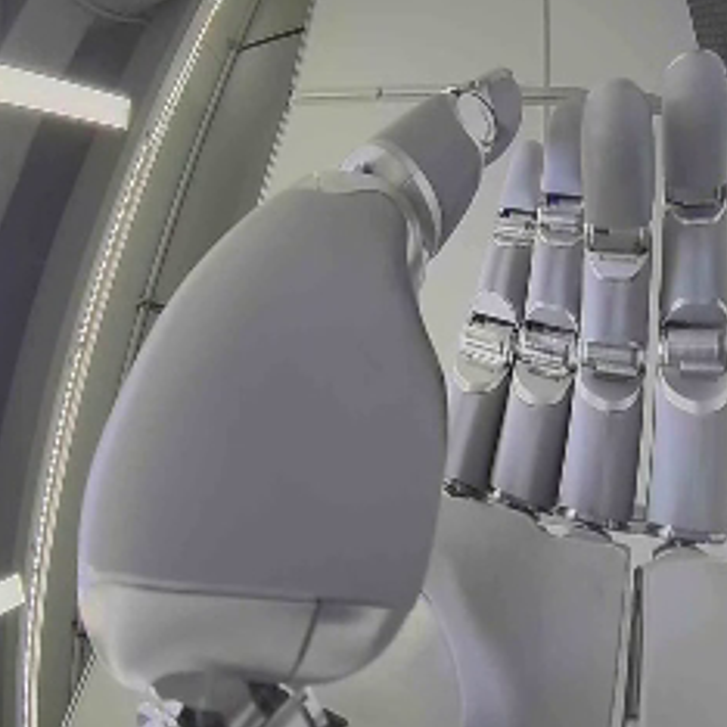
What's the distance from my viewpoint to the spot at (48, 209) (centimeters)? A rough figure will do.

129 cm

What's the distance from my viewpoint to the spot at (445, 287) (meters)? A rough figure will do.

0.99 m

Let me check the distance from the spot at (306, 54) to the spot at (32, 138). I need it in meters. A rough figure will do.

1.09 m

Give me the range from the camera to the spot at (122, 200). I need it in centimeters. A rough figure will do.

132 cm

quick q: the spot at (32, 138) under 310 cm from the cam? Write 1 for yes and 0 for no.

1

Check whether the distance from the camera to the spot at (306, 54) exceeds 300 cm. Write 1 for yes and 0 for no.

0

